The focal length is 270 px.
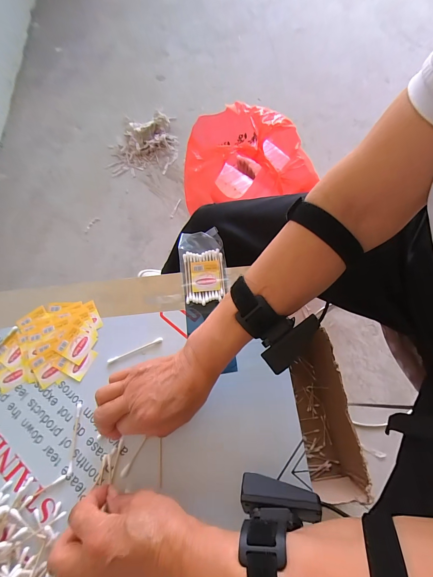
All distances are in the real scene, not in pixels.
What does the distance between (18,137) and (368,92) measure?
1495 mm

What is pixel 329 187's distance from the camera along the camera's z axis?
23.2 centimetres

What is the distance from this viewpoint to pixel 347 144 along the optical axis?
1.054 meters

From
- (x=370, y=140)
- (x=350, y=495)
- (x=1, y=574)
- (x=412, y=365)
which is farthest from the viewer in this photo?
(x=350, y=495)

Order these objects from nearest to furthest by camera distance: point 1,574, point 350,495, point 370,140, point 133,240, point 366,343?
point 370,140 < point 1,574 < point 350,495 < point 366,343 < point 133,240

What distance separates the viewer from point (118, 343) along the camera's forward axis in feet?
1.173

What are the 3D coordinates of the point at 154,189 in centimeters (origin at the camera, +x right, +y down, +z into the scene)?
(-24.0, -38.1, 104.3)

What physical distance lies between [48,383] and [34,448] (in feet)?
0.235

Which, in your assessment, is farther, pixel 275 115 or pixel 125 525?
pixel 275 115

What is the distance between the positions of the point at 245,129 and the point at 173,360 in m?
0.666

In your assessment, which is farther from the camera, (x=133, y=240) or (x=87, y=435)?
(x=133, y=240)

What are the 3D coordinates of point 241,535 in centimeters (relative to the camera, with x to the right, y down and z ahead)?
(2.0, 19.4, 21.3)

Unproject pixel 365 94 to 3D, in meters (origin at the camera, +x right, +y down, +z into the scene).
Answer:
(0.672, -0.876, 1.224)

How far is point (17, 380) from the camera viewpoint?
34.3cm

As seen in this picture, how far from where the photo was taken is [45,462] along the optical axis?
308 mm

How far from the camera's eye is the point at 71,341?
1.171 feet

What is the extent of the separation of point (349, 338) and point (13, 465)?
31.17 inches

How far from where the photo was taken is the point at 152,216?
997mm

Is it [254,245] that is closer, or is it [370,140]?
[370,140]

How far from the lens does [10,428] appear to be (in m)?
0.322

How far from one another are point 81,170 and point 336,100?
112.6 cm

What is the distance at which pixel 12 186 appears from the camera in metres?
1.045

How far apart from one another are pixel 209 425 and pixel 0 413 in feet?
0.827
